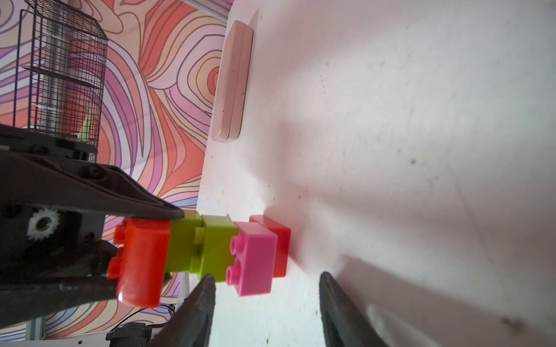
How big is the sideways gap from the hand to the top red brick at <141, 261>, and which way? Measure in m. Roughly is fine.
0.06m to the left
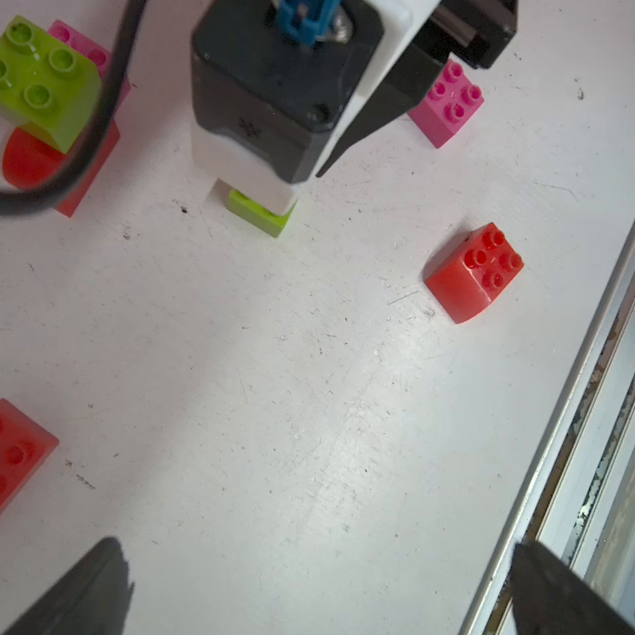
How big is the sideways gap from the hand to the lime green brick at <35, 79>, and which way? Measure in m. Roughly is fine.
0.10m to the left
